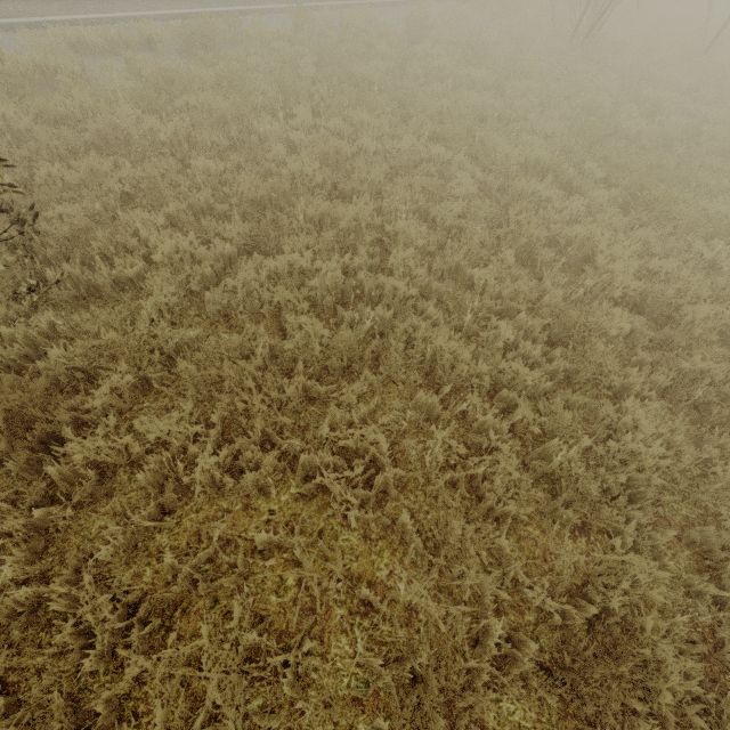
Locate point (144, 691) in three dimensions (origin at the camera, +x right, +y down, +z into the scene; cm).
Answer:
(-147, 218, 243)

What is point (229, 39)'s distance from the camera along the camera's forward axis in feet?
30.9

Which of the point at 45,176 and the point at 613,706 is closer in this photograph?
the point at 613,706

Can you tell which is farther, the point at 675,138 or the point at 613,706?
the point at 675,138

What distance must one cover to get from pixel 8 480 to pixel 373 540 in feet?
10.3

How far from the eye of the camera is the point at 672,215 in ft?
19.8

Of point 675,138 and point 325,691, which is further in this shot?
point 675,138

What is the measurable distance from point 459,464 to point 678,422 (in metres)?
2.63

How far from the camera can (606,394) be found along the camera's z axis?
4305 mm

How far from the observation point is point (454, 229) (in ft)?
18.2

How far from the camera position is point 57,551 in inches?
112

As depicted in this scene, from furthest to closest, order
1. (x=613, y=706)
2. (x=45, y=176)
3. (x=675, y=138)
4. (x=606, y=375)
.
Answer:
(x=675, y=138)
(x=45, y=176)
(x=606, y=375)
(x=613, y=706)

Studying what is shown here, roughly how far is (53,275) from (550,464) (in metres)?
5.77

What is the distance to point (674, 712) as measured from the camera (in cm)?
266

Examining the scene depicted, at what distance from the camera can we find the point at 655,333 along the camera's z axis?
4785 millimetres

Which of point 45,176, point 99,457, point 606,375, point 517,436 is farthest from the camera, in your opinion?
point 45,176

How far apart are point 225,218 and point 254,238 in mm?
647

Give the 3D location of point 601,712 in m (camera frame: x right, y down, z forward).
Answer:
(1.54, 2.25, 2.37)

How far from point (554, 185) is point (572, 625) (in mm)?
6608

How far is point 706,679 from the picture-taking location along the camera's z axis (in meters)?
2.79

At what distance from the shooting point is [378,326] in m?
4.26

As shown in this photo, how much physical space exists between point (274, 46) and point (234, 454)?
33.2ft

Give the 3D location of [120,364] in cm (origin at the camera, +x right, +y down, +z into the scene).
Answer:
(-222, -1, 331)
